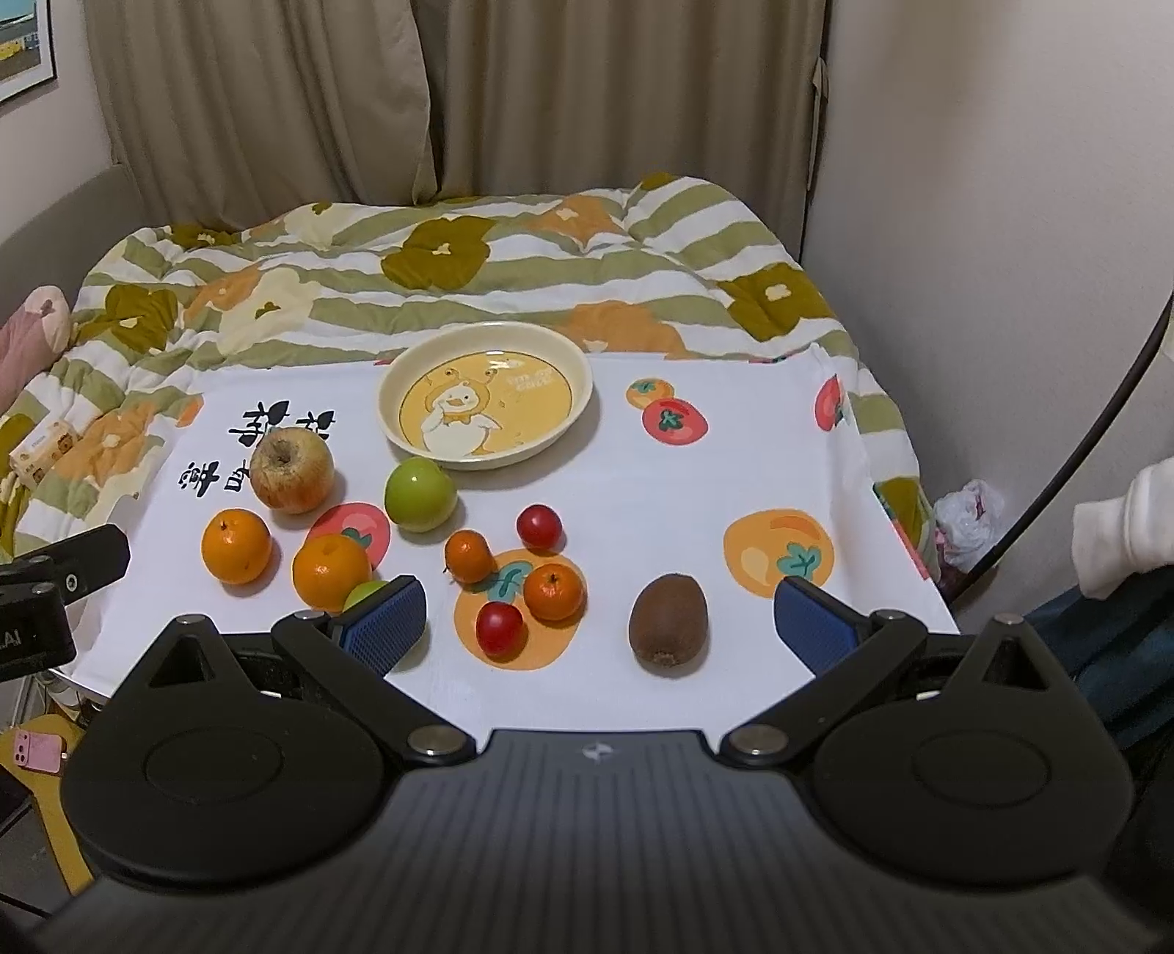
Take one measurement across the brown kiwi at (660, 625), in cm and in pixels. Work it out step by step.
Physical size ≈ 5.0 cm
Endpoints: (628, 625), (709, 625)
Size in the image = 709 − 628 = 81 px
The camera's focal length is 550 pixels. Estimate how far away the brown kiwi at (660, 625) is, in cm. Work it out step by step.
Depth = focal length × physical size / size in the image = 550 × 5.0 / 81 = 34.0 cm
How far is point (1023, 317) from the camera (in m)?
0.634
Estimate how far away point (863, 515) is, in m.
0.358
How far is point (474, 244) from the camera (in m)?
1.049
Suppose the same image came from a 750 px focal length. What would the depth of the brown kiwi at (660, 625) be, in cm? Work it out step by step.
Depth = focal length × physical size / size in the image = 750 × 5.0 / 81 = 46.3 cm
